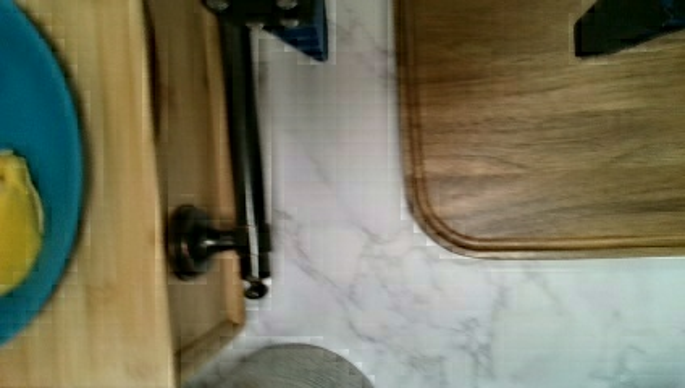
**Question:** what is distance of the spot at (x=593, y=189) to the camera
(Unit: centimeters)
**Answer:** about 36.1 cm

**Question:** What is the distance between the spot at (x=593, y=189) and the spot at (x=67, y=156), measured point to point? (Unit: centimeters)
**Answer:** about 34.6 cm

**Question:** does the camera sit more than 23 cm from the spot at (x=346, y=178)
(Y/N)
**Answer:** Y

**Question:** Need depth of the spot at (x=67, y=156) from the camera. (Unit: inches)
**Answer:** about 11.2 in

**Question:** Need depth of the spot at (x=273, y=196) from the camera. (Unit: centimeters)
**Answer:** about 41.5 cm

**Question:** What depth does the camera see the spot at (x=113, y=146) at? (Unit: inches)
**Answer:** about 11.6 in

